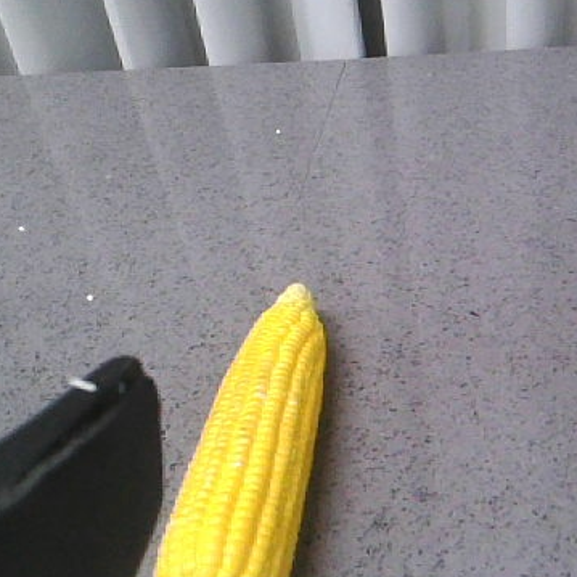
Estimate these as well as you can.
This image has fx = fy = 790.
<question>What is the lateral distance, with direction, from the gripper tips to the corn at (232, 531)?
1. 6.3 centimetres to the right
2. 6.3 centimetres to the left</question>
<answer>2.</answer>
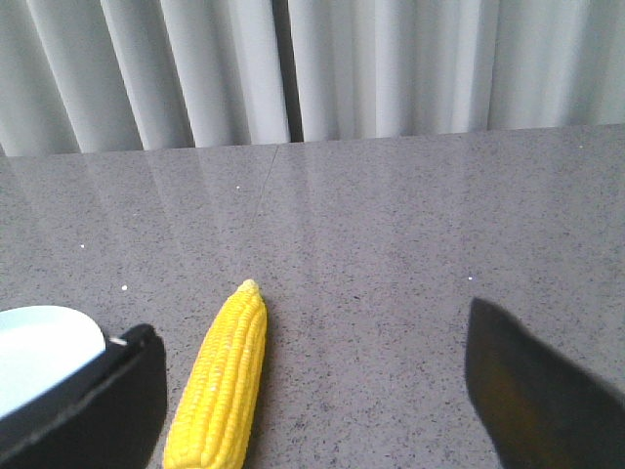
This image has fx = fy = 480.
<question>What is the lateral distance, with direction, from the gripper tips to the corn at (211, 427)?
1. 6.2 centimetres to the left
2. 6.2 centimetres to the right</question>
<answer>1.</answer>
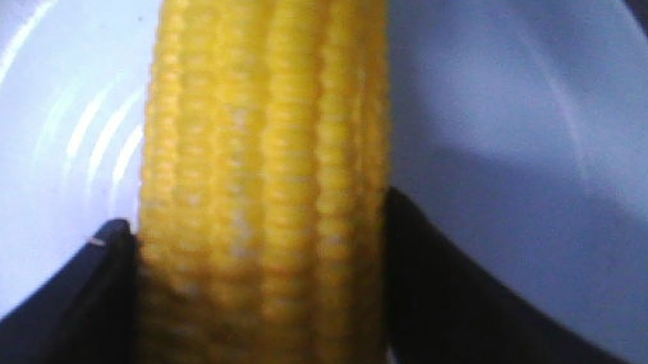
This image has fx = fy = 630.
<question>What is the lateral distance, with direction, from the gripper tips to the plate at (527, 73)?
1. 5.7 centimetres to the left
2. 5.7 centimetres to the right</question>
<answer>2.</answer>
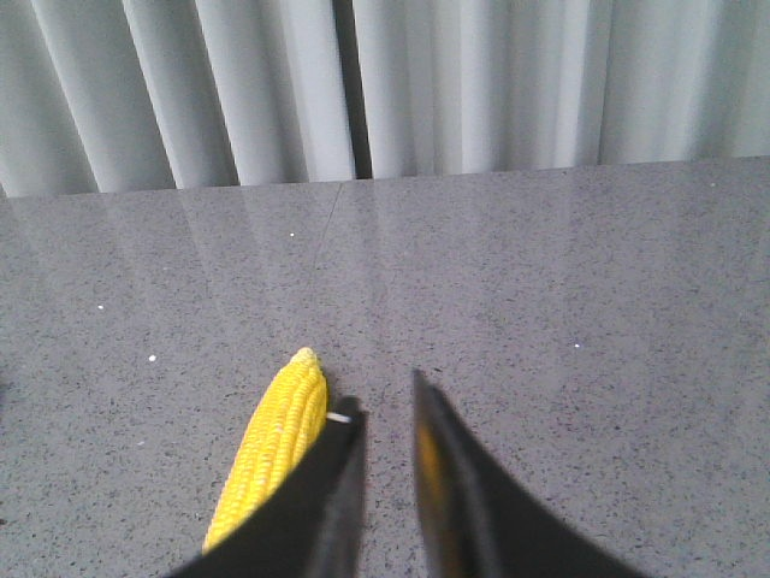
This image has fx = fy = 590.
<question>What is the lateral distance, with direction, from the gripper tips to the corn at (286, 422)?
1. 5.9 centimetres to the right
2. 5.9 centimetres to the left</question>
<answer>2.</answer>
